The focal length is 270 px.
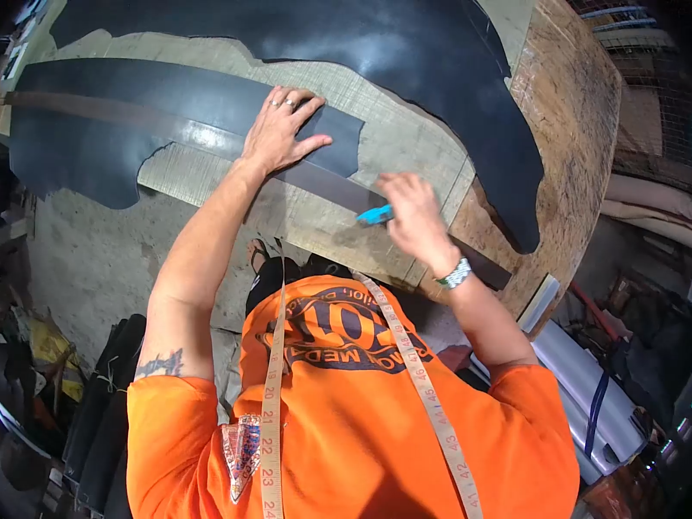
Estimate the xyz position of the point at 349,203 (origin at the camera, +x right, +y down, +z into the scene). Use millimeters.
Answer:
(6, -98, 458)

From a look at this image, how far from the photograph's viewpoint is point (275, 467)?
13.6cm

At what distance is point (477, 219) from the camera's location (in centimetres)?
52.9

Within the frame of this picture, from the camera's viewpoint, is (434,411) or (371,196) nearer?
(434,411)

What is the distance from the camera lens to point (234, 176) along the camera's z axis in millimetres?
339

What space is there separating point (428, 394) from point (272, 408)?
132 mm

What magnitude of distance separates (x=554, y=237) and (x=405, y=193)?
0.552 meters

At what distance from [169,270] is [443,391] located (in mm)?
303

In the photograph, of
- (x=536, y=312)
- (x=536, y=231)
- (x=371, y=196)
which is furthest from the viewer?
(x=536, y=312)

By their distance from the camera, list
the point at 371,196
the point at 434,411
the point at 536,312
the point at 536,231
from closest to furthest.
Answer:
the point at 434,411 < the point at 371,196 < the point at 536,231 < the point at 536,312

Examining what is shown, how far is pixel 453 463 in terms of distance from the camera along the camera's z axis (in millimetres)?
137

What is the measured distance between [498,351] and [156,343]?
419 mm

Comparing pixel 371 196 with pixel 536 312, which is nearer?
pixel 371 196

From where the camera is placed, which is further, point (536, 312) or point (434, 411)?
point (536, 312)

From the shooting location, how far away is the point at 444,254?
0.365m

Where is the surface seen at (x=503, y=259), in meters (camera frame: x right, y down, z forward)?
(0.392, -0.004, 0.576)

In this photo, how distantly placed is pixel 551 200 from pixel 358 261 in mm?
562

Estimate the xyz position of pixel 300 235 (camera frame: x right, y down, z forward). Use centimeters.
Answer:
(-8.1, -4.3, 46.9)

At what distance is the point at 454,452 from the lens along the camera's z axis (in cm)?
14.6

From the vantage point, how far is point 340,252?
491mm

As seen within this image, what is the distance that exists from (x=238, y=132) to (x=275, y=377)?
389 mm

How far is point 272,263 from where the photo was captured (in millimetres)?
1361

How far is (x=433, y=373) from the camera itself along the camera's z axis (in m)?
0.234
